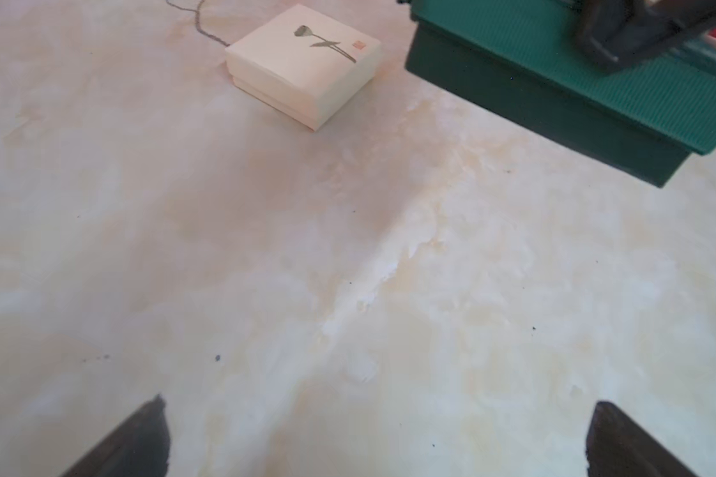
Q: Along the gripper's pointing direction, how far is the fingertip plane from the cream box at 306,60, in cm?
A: About 26.8 cm, forward only.
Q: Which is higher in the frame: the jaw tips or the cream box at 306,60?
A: The cream box at 306,60 is higher in the frame.
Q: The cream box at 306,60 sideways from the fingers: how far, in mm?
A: That's 56 mm to the left.
